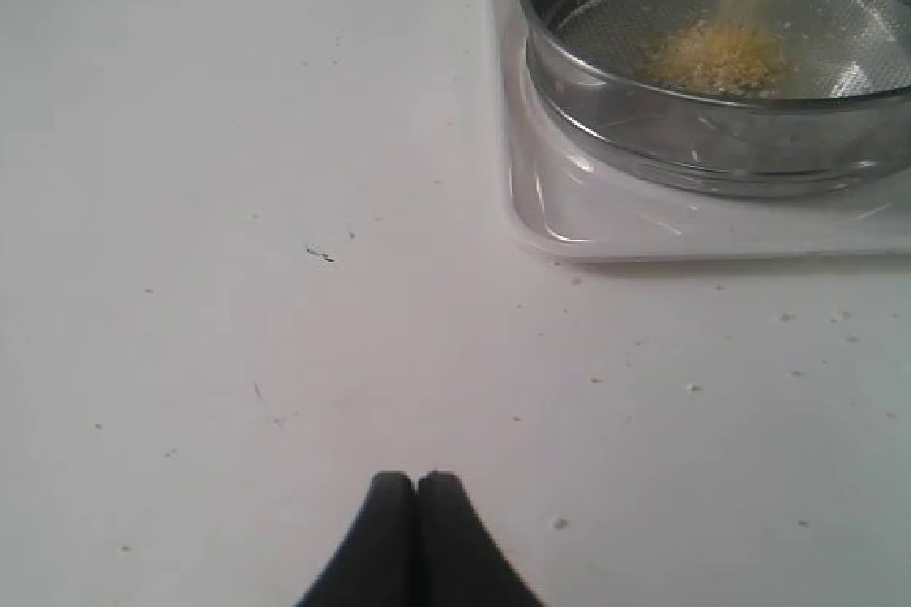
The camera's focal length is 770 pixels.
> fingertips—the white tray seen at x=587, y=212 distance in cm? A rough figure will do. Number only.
23
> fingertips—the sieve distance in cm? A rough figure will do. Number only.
24
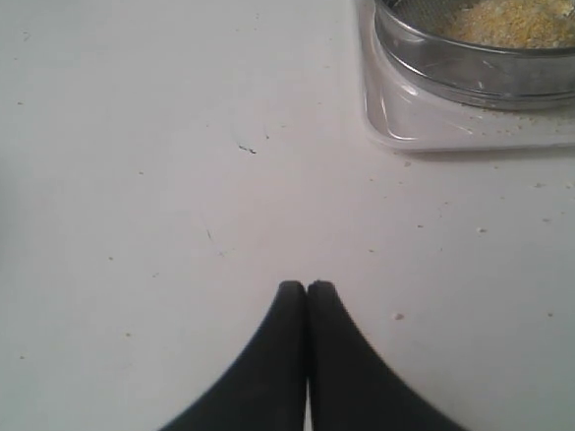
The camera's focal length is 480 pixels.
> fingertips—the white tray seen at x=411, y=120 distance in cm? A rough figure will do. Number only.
23
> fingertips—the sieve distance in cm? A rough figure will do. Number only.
35
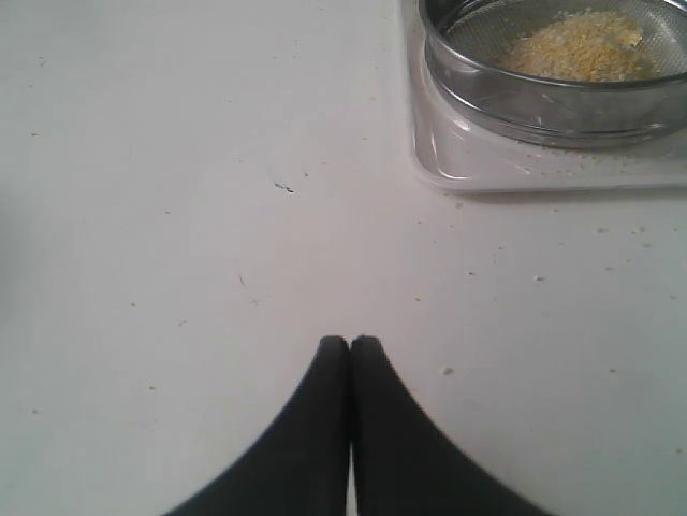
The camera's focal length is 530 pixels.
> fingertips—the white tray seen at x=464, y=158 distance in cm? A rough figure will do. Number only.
23
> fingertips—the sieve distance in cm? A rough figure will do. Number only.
36
